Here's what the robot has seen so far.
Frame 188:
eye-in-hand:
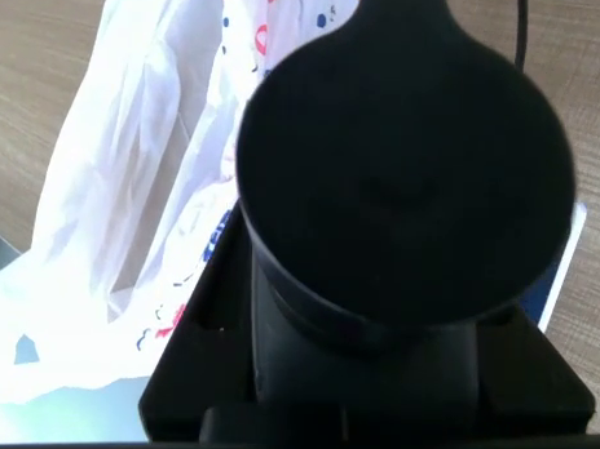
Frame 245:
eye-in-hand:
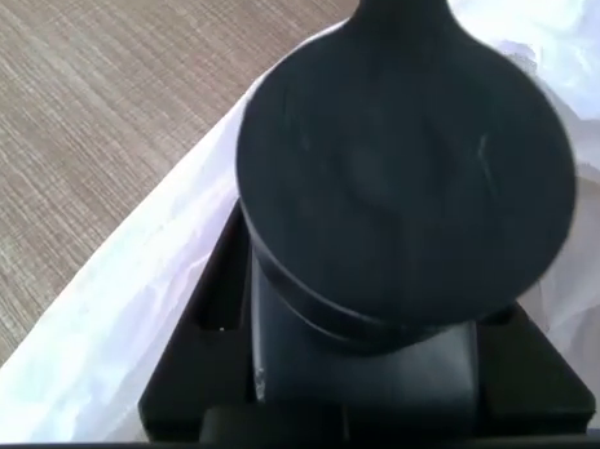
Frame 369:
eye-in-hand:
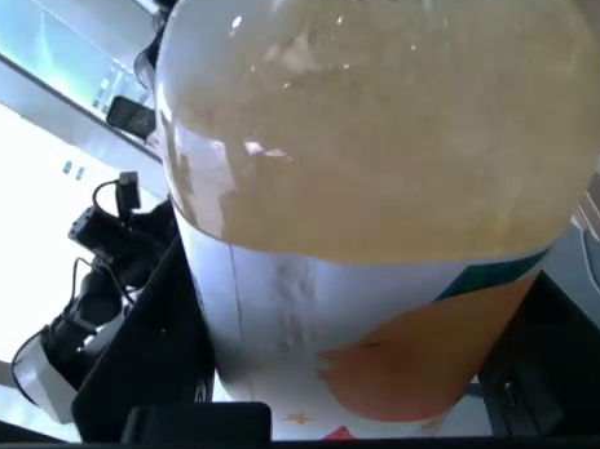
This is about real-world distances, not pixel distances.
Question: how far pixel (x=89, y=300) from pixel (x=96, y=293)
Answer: About 1.4 centimeters apart.

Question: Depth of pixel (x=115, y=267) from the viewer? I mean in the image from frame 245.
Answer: I'd estimate 12.9 centimeters.

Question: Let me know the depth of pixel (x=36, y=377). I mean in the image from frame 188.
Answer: Looks like 26.1 centimeters.

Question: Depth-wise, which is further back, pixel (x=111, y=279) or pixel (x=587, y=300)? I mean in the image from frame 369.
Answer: I think pixel (x=587, y=300).

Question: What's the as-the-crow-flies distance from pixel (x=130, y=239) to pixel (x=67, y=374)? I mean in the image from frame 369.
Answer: Roughly 22.3 centimeters in a straight line.

